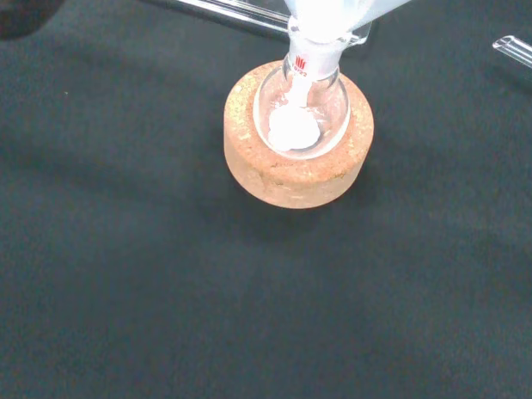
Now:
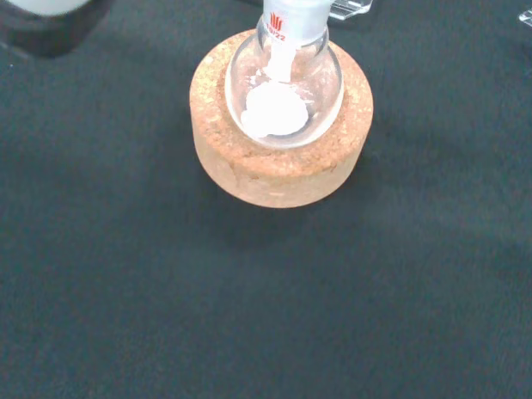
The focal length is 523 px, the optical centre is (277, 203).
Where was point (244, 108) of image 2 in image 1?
[269, 128]
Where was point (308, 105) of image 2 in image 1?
[319, 123]
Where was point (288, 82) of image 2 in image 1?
[305, 106]
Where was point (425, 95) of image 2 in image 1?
[415, 112]
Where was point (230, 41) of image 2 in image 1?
[255, 72]
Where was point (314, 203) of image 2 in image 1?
[327, 204]
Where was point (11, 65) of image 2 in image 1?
[68, 93]
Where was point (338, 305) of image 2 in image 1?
[349, 286]
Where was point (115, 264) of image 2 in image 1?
[166, 256]
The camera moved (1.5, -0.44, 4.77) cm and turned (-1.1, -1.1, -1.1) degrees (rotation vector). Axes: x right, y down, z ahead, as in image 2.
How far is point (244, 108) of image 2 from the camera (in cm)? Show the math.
Match in image 1: (269, 128)
Lens distortion: small
Without the rotation = (269, 128) rotated by (1.1, 1.1, 1.1) degrees = (281, 118)
Disparity in x = 281 - 244 = 37 px
Pixels from centre = 281 - 277 = 4 px
Depth = (focal length * move right - pixels from centre * move ahead) / disparity = (523 * 1.5 - 4 * 4.77) / 37 = (784.5 - 19.08) / 37 = 765.42 / 37 = 20.7 cm
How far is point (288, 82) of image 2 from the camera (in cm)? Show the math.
Match in image 1: (305, 106)
Lens distortion: small
Without the rotation = (305, 106) rotated by (1.1, 1.1, 1.1) degrees = (317, 96)
Disparity in x = 317 - 288 = 29 px
Pixels from centre = 317 - 277 = 40 px
Depth = (focal length * move right - pixels from centre * move ahead) / disparity = (523 * 1.5 - 40 * 4.77) / 29 = (784.5 - 190.8) / 29 = 593.7 / 29 = 20.5 cm
